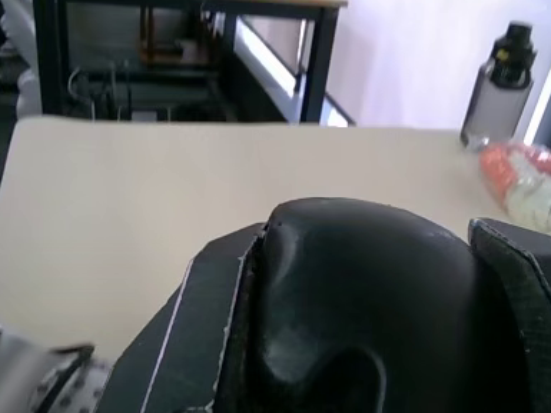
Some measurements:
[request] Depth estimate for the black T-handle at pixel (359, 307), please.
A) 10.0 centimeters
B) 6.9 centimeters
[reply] B)
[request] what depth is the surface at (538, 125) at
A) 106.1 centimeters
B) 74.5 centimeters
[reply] A)
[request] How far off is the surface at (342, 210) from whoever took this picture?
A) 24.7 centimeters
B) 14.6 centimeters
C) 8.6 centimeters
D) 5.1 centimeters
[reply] C)
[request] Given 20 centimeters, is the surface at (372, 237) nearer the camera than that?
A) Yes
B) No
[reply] A)
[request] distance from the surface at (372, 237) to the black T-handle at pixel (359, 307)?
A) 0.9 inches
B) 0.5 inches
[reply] B)
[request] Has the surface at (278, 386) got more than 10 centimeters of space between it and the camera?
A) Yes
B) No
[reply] B)
